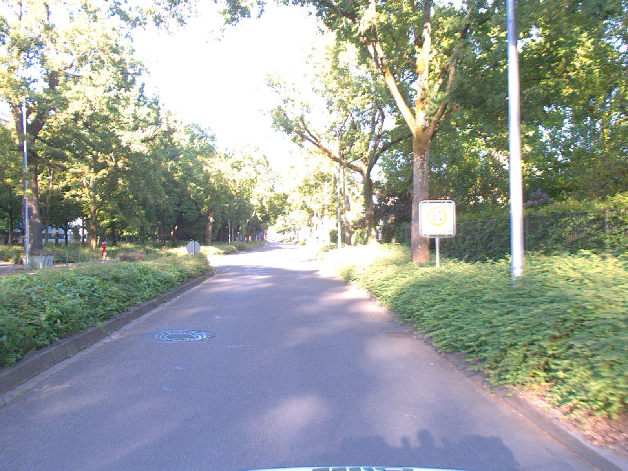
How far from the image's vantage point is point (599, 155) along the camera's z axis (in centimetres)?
2378

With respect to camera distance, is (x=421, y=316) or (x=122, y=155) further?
(x=122, y=155)

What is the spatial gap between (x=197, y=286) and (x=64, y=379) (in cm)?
1300

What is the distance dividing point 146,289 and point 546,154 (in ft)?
77.4

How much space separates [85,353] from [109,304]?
198 cm

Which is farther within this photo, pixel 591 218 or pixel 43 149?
pixel 43 149

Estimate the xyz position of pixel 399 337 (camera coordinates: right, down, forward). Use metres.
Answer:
(1.38, 1.56, 10.15)

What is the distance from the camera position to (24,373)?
673cm

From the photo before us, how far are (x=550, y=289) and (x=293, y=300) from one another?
9.77 m

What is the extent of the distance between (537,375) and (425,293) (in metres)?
4.14

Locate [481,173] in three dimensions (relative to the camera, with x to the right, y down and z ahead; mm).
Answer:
(8463, -2976, 31809)

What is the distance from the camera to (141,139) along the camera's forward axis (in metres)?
38.1

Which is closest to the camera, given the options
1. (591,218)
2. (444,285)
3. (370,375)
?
(370,375)

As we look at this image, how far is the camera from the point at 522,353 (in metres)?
5.99

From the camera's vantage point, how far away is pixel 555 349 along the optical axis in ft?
18.7

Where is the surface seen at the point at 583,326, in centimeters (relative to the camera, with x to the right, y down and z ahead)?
(238, 76, 554)

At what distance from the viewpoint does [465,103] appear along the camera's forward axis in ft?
48.6

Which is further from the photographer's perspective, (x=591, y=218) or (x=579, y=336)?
(x=591, y=218)

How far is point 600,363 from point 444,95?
11.5 m

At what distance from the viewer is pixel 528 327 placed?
6.04m

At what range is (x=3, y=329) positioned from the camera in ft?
20.8

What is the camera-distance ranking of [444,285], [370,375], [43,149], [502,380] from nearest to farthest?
[502,380], [370,375], [444,285], [43,149]

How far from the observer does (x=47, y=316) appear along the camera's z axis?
8.00 metres
